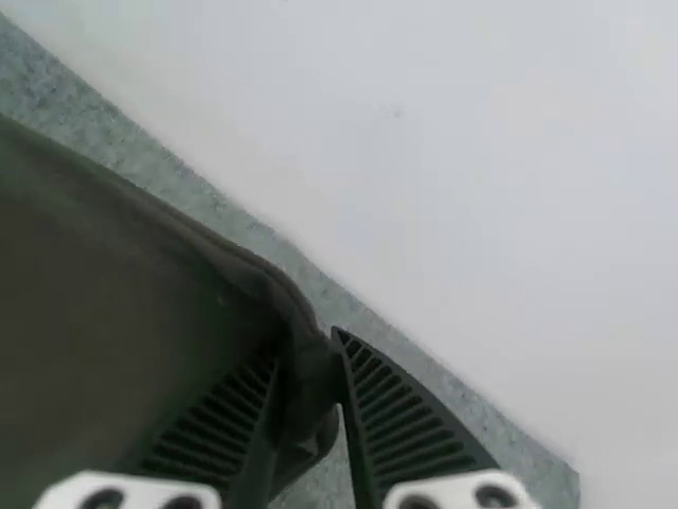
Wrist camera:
Tell me the distance from the viewpoint to the spot at pixel (355, 180). (in meters) Tell me briefly. -> The spot at pixel (355, 180) sits 0.323 meters from the camera.
Estimate the camera's range to the spot at pixel (576, 230). (in meters) Use a full sentence. -> As far as I can tell, the spot at pixel (576, 230) is 0.307 meters from the camera.
Please report the distance between the lens and the spot at pixel (31, 113). (in meters) Tell me briefly. -> The depth of the spot at pixel (31, 113) is 0.252 meters.
